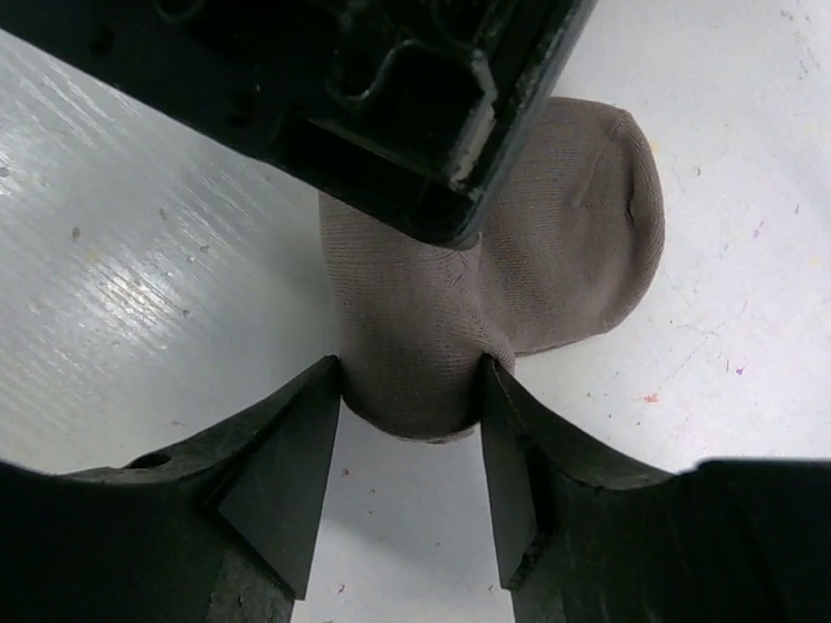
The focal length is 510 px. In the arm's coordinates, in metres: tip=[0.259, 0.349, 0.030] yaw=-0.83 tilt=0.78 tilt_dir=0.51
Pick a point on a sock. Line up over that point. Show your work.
Sock: at (561, 265)
Going straight down, the gripper lands at: (407, 372)
Gap right in the picture: about 0.053 m
Gap up in the picture: about 0.030 m
Picture right, in the arm's axes = (cos(yaw), sin(yaw)) = (cos(-0.83), sin(-0.83)) = (0.675, -0.738)
Picture up, in the arm's axes = (-sin(yaw), cos(yaw)) = (0.738, 0.675)
Move = gap right * picture right + gap up * picture up = 0.053 * (0.675, -0.738) + 0.030 * (0.738, 0.675) = (0.058, -0.019) m
Goal = tip + move = (0.259, 0.349) + (0.058, -0.019) = (0.317, 0.330) m
Length of the move = sqrt(0.058^2 + (-0.019)^2) = 0.061 m
Lined up before moving (within 0.02 m)? 0.061 >= 0.02, so no
